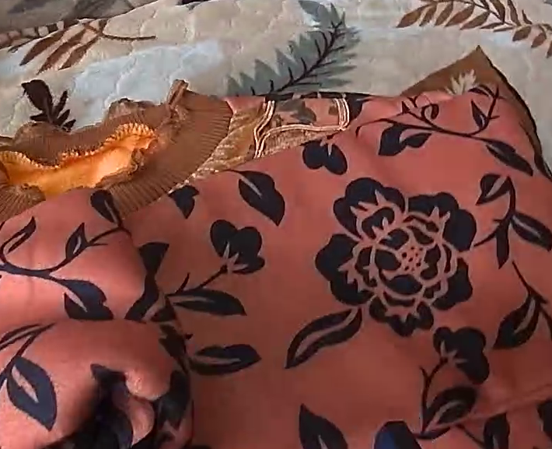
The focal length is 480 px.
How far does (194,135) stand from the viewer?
258 millimetres

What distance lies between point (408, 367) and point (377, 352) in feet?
0.045

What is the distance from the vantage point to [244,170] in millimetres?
229

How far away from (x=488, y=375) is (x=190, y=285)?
5.02 inches

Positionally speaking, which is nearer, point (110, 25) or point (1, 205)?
point (1, 205)

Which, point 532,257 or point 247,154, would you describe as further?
point 247,154

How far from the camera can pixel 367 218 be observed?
0.707 feet

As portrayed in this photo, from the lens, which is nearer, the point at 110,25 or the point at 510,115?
the point at 510,115

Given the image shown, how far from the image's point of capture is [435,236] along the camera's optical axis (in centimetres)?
20.8

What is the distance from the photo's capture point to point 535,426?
0.522 feet

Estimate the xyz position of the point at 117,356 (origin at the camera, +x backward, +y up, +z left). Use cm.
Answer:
(-12.1, -3.5, 4.3)

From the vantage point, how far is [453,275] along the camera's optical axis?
0.654 ft

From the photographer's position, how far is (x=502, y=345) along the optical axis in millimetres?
179

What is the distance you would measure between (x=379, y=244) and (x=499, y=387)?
81 mm

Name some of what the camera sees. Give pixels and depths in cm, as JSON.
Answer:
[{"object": "orange floral garment", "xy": [401, 278], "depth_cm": 20.0}]

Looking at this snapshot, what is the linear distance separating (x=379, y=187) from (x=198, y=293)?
3.88 inches

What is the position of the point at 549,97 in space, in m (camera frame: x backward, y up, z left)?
(-0.327, 0.109, -0.217)

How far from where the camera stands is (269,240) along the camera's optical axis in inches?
8.14
